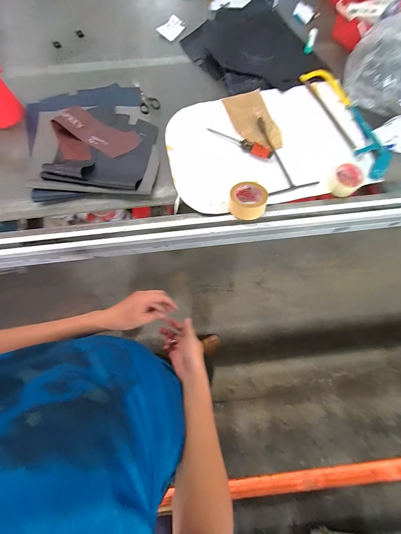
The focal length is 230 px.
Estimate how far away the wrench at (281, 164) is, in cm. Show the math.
Opposite edges: (257, 118), (316, 185)
Actual size parallel to the image plane ≈ 28.6 cm
Apparent size = √((316 - 257)² + (185 - 118)²) = 89 px
Distance = focal length · actual size / apparent size = 230 · 28.6 / 89 = 73.9 cm
